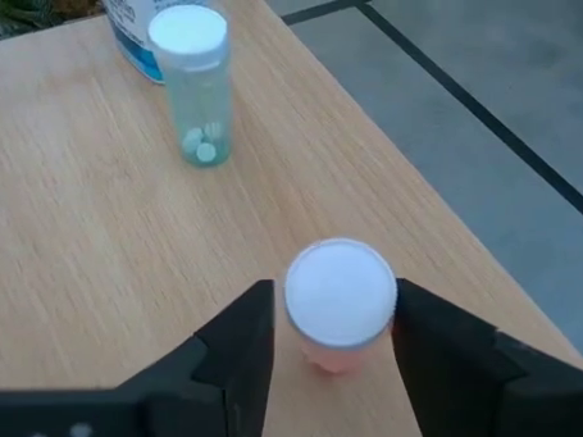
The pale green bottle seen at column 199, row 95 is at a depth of six inches.
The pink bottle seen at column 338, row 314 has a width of one inch.
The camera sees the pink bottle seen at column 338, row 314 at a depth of four inches.
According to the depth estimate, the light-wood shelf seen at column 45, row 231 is six inches from the camera.
